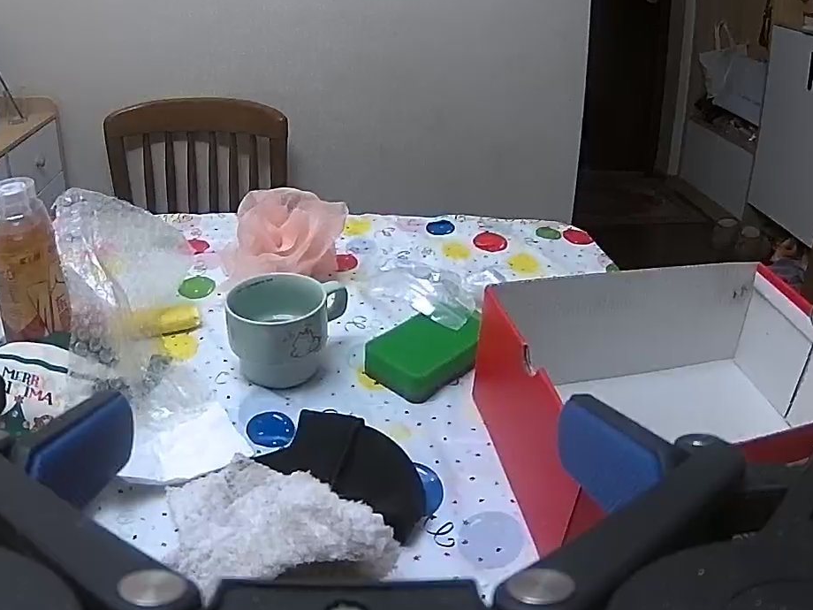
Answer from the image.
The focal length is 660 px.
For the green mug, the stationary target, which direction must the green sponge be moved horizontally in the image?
Left.

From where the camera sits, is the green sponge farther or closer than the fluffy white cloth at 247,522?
Farther.

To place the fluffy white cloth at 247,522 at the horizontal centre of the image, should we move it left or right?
Right.

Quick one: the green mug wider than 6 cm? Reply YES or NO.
YES.

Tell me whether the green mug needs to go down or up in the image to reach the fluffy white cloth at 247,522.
Down.

